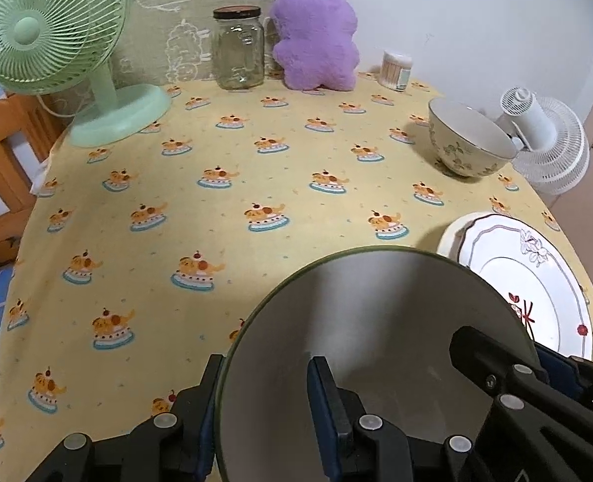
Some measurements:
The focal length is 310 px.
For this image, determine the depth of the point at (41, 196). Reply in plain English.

The range from the camera to the point at (41, 196) is 0.283 m.

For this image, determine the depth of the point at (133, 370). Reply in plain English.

The range from the camera to the point at (133, 370) is 0.181 m.

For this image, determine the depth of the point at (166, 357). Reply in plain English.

The range from the camera to the point at (166, 357) is 0.191 m.

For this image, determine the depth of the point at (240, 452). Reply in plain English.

The range from the camera to the point at (240, 452) is 0.077 m.

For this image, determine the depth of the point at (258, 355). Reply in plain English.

The range from the camera to the point at (258, 355) is 0.102 m.

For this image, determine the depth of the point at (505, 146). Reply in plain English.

The range from the camera to the point at (505, 146) is 0.317 m.

